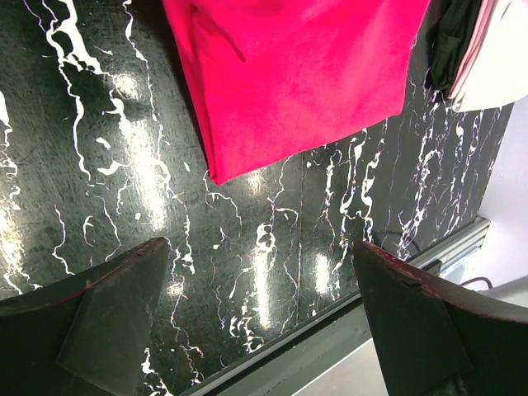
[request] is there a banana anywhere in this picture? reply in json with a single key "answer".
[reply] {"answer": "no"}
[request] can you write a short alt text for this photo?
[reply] a gripper reaches over a black marble-look surface with bright folded fabric on it.
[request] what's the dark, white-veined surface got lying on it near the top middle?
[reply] a bright pinkish-red piece of cloth is lying on it.
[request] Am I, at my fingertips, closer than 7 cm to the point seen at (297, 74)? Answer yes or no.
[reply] no
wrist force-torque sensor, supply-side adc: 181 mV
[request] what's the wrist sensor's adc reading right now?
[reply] 181 mV
